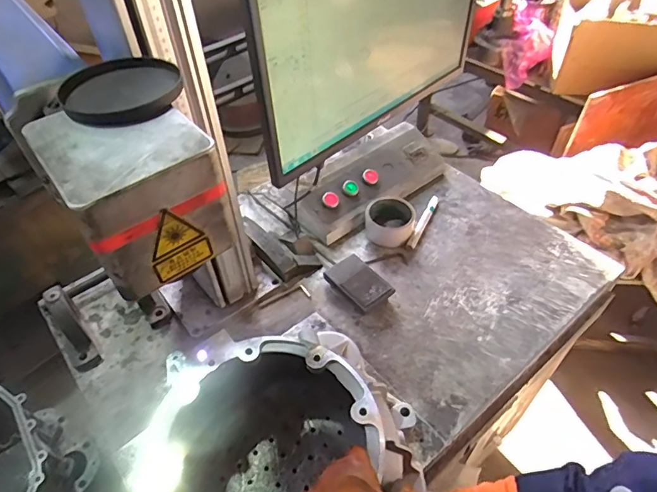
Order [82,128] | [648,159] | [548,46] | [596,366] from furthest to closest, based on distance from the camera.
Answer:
[548,46] → [596,366] → [648,159] → [82,128]

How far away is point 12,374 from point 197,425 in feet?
4.622

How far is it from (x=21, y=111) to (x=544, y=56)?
219.5cm

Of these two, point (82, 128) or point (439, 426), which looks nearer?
point (82, 128)

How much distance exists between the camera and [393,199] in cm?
87.3

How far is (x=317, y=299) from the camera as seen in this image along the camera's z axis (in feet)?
2.528

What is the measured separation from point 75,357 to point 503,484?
2.003 ft

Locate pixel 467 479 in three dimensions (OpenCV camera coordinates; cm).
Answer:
(28.4, 47.8, 94.9)

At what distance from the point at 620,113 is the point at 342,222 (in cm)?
146.0

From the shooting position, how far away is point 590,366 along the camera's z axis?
158.8cm

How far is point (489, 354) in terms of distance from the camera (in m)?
0.695

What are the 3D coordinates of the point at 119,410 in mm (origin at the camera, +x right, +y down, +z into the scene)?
(-296, 232, 644)

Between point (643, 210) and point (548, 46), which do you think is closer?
point (643, 210)

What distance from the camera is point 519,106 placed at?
2.468m

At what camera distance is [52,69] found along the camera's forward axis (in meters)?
0.422

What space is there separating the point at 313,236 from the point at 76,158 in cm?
58.4

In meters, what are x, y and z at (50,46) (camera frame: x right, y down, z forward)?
(-0.279, -0.200, 0.456)

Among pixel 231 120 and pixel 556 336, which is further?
pixel 556 336

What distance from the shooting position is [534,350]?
2.295ft

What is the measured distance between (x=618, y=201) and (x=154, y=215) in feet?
3.648

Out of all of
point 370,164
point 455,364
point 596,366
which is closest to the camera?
point 455,364

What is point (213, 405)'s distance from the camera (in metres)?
0.619

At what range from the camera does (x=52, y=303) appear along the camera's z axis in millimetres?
659
